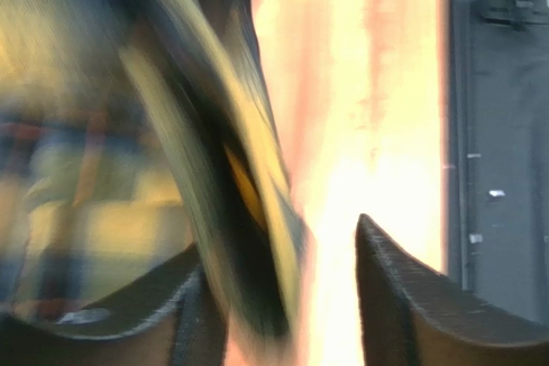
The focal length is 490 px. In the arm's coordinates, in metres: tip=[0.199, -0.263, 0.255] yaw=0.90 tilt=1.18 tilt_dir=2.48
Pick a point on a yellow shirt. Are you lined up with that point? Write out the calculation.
Yellow shirt: at (72, 151)
Going straight down, the gripper lands at: (297, 281)
Error right in the image ≈ -0.178 m
Error up in the image ≈ 0.094 m
Image right, in the arm's axes = (cos(yaw), sin(yaw)) = (cos(0.90), sin(0.90)) = (0.622, 0.783)
Image up, in the arm's axes = (-sin(yaw), cos(yaw)) = (-0.783, 0.622)
Move = error right × image right + error up × image up = -0.178 × (0.622, 0.783) + 0.094 × (-0.783, 0.622) = (-0.184, -0.081) m
Goal = tip + move = (0.199, -0.263) + (-0.184, -0.081) = (0.015, -0.344) m
Length of the move = √((-0.184)² + (-0.081)²) = 0.201 m
Lined up (within 0.02 m)? 0.201 ≥ 0.02, so no
